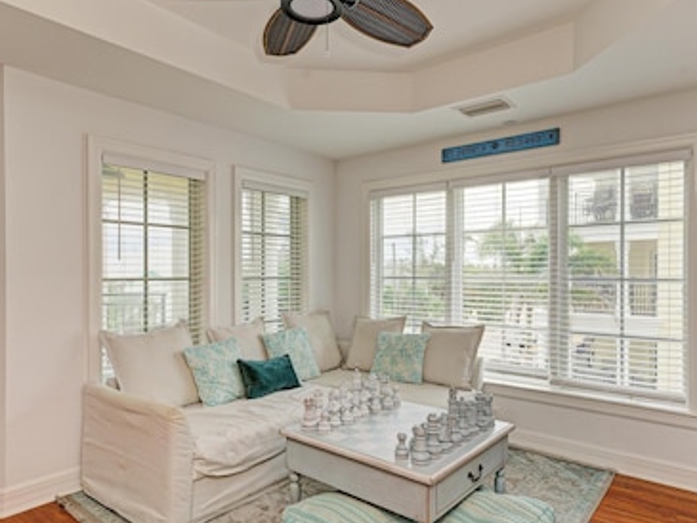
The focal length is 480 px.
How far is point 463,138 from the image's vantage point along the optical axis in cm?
411

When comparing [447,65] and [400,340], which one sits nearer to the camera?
[447,65]

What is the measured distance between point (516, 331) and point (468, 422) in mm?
1600

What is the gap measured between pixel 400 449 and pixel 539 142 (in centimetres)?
260

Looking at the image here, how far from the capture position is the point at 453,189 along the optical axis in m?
4.22

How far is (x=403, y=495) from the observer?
2.05m

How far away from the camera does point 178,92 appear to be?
309cm

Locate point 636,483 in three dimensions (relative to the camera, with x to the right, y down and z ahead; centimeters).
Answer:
(181, 140, 306)

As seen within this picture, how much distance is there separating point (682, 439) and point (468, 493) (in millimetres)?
1673

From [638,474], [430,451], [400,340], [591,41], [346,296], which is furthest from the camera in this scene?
[346,296]

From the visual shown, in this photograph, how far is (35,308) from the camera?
2796 mm

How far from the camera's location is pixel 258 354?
3706 millimetres

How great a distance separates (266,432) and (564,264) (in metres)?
2.42

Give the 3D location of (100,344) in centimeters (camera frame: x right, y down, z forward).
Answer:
(-161, 54, 308)

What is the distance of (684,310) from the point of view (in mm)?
3087

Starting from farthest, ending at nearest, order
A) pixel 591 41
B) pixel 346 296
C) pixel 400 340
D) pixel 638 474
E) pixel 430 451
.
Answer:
pixel 346 296 → pixel 400 340 → pixel 638 474 → pixel 591 41 → pixel 430 451

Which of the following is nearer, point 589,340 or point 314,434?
point 314,434

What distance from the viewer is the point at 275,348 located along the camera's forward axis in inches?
147

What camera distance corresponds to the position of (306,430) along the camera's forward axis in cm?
253

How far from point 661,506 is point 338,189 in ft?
11.9

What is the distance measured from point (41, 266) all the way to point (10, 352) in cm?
51

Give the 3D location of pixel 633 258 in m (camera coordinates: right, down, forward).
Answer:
(1.91, -0.02, 3.29)
